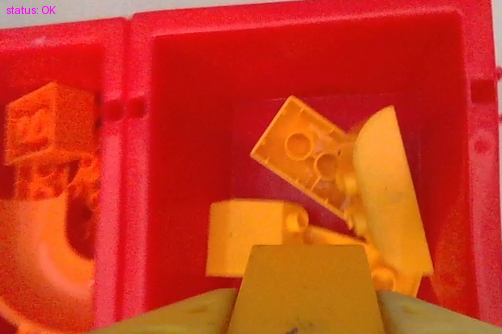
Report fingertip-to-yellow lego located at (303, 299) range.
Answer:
0.6 inches
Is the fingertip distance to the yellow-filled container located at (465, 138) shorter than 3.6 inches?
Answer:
yes
